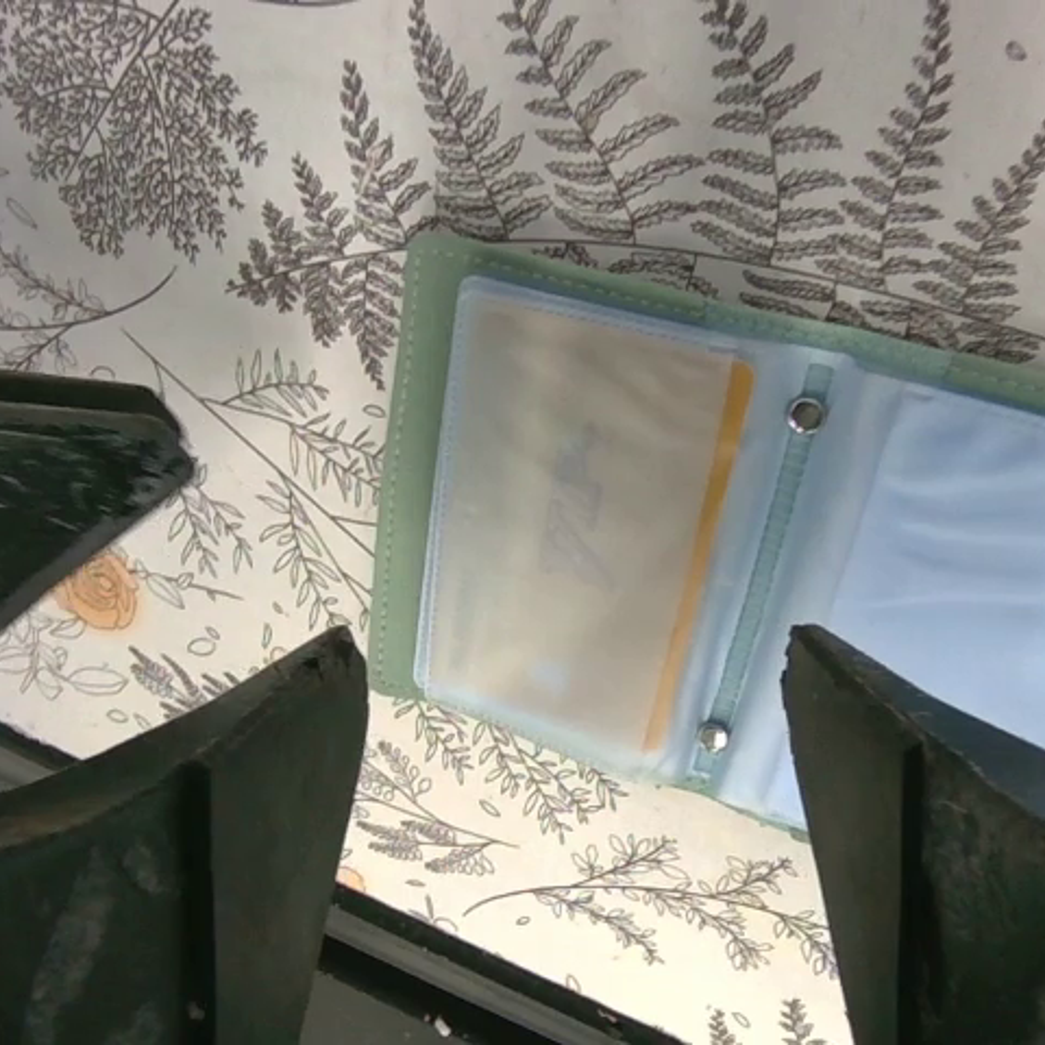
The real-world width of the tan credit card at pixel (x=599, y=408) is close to 6 centimetres.
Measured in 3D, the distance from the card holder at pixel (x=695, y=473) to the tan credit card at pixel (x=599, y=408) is 2 centimetres.
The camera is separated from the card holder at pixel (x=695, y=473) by 18 centimetres.
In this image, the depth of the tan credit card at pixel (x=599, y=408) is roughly 18 centimetres.
